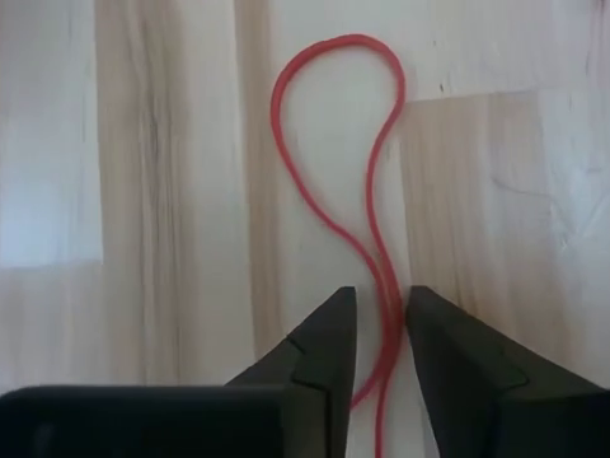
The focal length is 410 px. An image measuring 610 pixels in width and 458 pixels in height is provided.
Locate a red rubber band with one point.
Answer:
(334, 76)

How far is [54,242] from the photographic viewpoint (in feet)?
0.39

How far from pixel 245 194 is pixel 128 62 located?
47 mm

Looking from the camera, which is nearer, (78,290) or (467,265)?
(467,265)

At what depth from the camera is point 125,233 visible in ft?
0.38

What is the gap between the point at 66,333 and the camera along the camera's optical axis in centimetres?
11.9

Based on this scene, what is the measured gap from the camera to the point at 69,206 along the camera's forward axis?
0.12m

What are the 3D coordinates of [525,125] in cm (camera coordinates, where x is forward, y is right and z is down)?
(9.5, 5.3, -2.5)

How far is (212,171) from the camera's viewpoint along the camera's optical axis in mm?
111

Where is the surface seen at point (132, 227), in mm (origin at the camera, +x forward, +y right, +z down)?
(116, -46, 0)

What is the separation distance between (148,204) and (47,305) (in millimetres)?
40

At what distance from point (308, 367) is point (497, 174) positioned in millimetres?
67

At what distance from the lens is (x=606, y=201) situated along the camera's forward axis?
0.09 metres

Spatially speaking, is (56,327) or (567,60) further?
(56,327)

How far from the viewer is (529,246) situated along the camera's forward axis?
96 millimetres

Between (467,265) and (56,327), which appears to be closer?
(467,265)

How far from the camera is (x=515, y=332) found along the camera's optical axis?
97 millimetres

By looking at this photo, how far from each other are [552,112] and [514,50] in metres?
0.02
